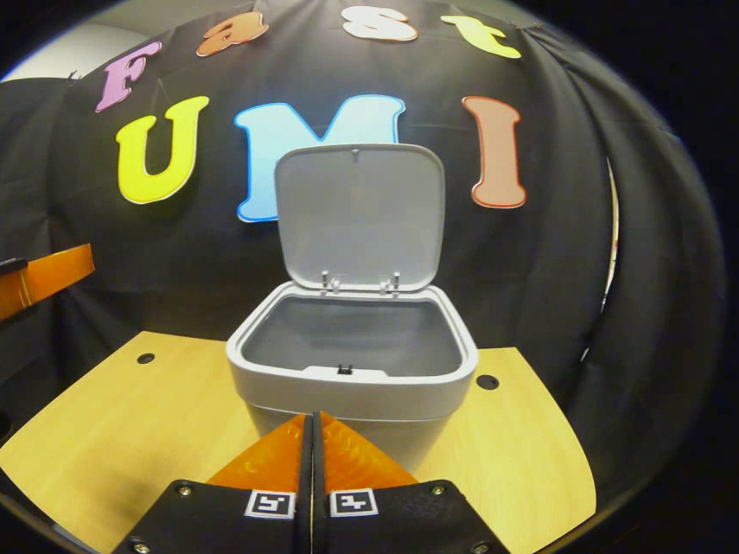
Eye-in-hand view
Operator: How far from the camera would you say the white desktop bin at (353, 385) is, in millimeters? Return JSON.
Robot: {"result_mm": 176}
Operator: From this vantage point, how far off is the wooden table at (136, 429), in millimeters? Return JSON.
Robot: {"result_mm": 299}
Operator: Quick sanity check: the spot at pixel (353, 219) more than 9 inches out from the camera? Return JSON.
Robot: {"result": true}
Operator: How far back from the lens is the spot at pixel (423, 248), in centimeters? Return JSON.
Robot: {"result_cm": 31.7}
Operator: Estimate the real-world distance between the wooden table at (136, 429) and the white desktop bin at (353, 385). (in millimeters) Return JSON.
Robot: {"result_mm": 483}
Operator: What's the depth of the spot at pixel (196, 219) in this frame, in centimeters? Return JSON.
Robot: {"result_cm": 51.7}
